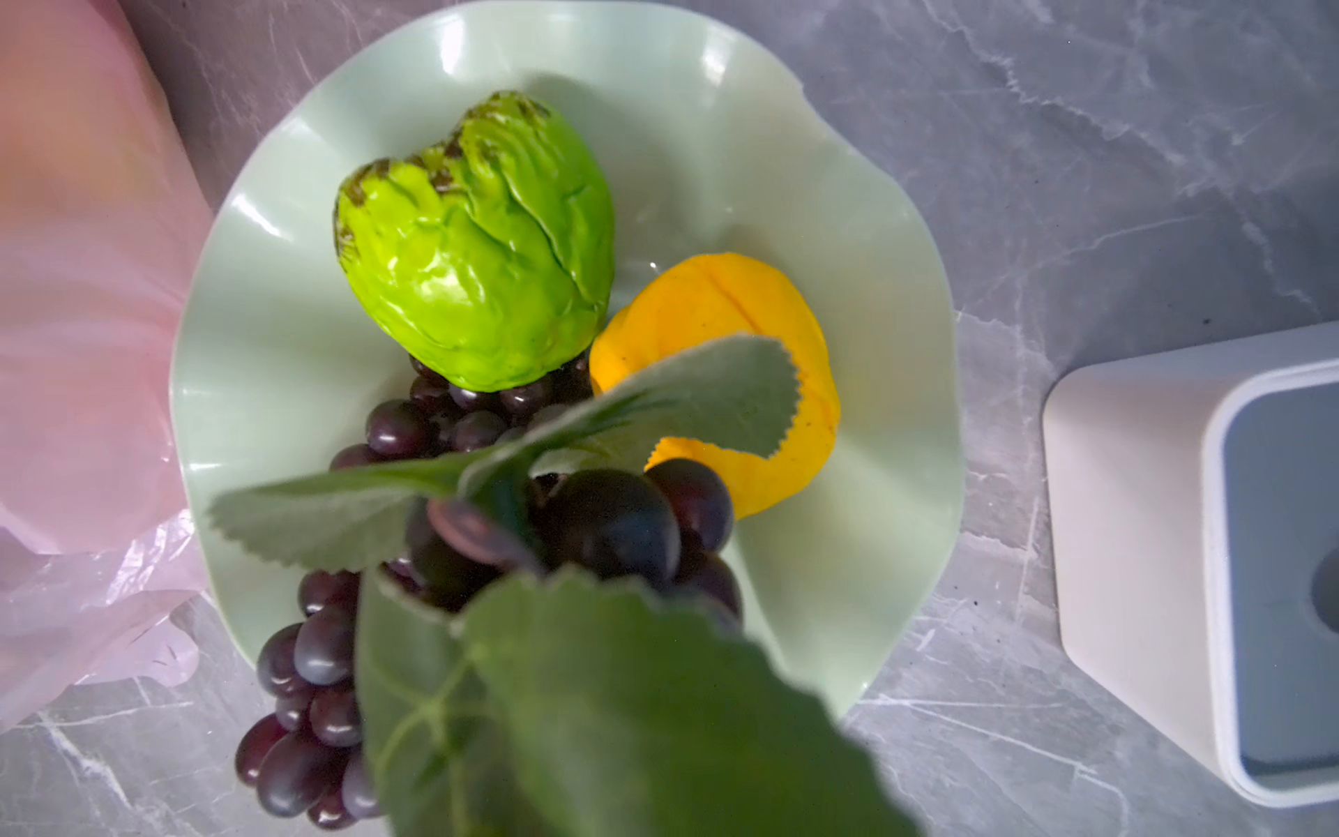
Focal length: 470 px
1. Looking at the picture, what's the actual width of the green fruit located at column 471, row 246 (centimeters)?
6.7cm wide.
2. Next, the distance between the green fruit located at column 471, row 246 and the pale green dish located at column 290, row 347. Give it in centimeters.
Estimated: 8.2cm.
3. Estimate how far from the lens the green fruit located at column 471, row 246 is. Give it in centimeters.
Maybe 10.6cm.
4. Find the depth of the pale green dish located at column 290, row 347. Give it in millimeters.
The camera is 144mm from the pale green dish located at column 290, row 347.
